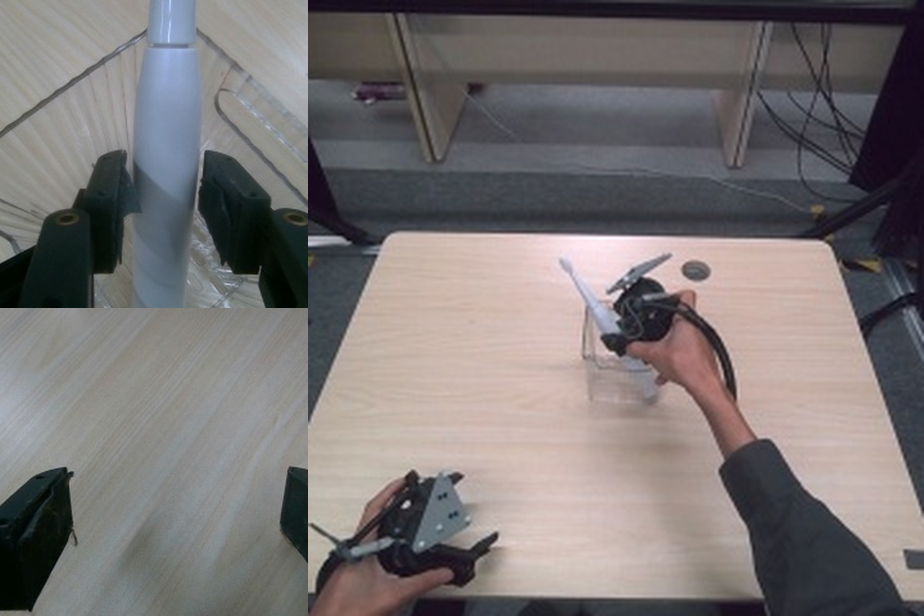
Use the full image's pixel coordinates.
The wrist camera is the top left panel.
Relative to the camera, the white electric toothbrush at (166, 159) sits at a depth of 8 centimeters.
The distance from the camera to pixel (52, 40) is 22 centimeters.
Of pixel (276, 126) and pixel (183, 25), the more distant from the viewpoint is pixel (276, 126).
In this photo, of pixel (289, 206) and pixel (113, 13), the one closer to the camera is pixel (289, 206).
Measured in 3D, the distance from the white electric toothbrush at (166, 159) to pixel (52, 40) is 18 centimeters.
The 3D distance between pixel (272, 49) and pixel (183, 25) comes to 18 centimeters.
